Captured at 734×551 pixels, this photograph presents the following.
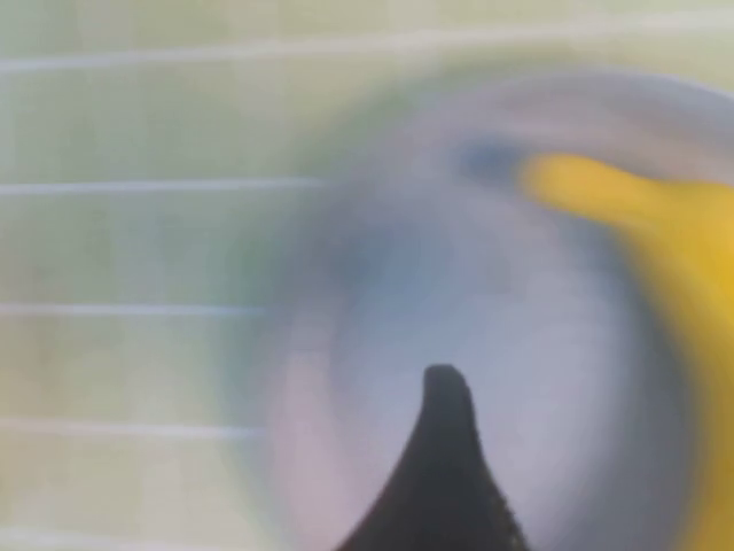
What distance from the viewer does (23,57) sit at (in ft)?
0.753

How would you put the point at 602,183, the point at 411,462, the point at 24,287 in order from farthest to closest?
the point at 24,287, the point at 602,183, the point at 411,462

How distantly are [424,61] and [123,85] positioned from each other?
96 millimetres

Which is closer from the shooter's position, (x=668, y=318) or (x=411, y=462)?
(x=411, y=462)

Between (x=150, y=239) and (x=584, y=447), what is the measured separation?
5.88 inches

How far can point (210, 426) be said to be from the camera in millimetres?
226

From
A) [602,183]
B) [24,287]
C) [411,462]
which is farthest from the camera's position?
[24,287]

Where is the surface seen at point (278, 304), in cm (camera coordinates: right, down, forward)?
(-2.7, 0.4, 21.7)

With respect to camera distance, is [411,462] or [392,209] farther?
[392,209]

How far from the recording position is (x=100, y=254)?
0.229m

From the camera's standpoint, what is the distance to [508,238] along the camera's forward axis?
206mm

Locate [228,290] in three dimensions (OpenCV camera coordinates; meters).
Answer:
(-0.043, 0.000, 0.218)

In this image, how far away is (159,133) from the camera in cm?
22.4

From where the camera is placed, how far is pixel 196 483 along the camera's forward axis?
0.228 m

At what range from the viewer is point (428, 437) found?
9.0 centimetres

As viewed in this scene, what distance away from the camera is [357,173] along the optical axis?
0.211 metres

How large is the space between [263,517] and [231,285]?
0.074 metres

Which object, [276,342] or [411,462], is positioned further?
[276,342]

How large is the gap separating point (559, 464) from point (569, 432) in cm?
1.0

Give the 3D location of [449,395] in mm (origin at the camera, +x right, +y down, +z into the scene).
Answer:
(12, 16, 103)

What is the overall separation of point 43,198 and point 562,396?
0.582 ft

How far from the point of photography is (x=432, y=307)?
21.1 centimetres

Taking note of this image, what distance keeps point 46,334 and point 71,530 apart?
0.067m
